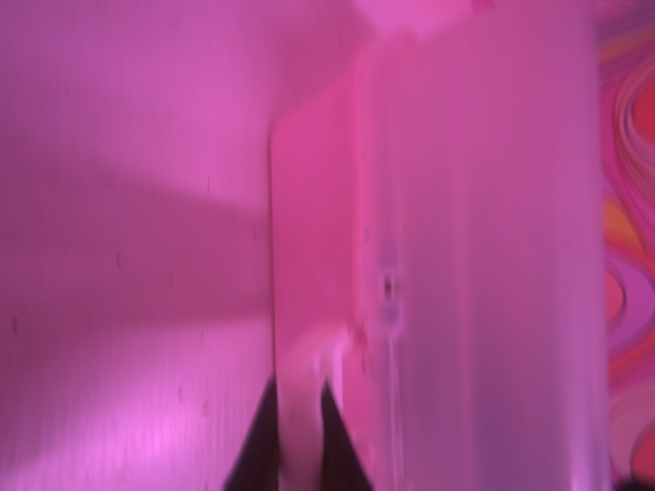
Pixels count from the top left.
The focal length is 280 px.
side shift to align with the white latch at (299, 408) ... 0.2 cm right
